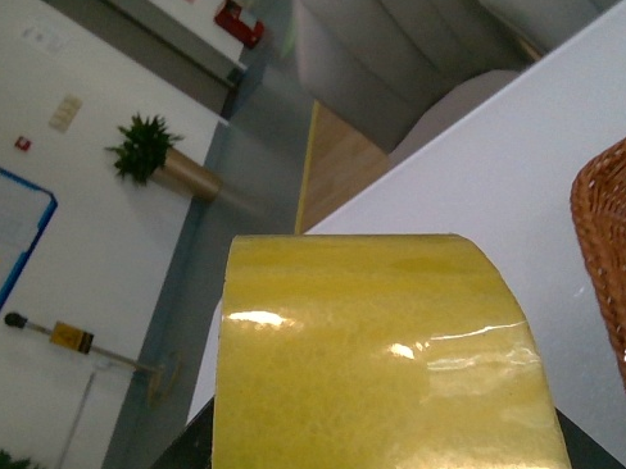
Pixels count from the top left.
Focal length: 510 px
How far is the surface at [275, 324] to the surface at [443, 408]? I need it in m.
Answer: 0.028
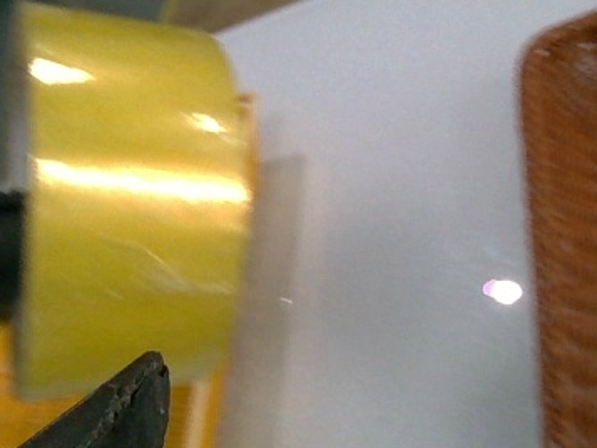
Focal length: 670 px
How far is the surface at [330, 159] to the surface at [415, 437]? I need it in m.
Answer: 0.281
